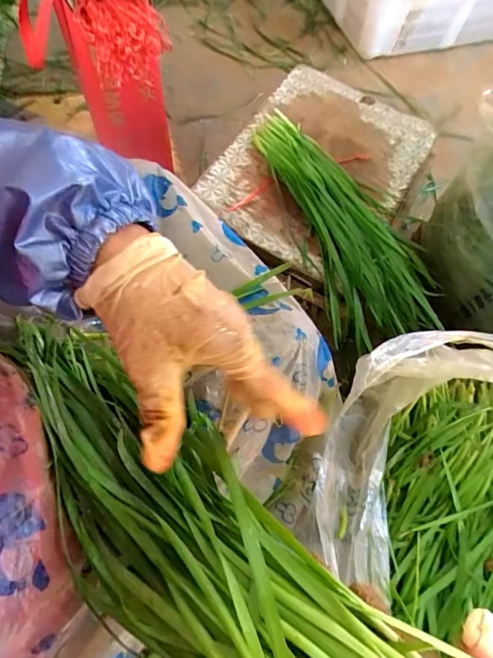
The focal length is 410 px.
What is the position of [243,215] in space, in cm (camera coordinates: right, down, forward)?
(-0.5, -18.1, 65.5)

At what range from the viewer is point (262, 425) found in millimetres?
373

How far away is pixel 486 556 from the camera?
0.442 metres

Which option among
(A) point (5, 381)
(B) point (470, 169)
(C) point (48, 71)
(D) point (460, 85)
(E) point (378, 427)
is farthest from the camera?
(D) point (460, 85)

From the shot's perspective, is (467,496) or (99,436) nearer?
(99,436)

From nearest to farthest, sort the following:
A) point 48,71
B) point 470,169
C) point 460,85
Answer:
1. point 470,169
2. point 48,71
3. point 460,85

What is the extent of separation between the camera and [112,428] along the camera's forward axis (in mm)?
309

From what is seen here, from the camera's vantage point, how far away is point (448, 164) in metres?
1.144

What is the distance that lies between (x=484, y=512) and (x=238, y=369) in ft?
1.312

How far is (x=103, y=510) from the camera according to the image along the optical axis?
0.867ft

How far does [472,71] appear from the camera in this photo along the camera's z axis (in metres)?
1.139

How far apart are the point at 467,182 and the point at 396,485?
450mm

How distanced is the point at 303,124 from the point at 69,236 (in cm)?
65.4

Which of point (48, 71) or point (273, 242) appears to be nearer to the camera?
point (273, 242)

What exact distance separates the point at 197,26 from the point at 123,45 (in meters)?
0.651

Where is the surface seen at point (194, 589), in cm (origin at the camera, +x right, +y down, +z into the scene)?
(-2.8, 13.9, 21.9)

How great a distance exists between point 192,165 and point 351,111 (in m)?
0.482

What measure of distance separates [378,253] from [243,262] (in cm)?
27.4

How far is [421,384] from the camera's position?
0.449 meters

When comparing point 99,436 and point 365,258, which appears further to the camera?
point 365,258

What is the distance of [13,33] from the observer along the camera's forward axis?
928 mm

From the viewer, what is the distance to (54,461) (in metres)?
0.284

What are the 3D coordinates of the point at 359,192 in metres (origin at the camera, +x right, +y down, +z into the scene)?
(0.188, -0.228, 0.683)
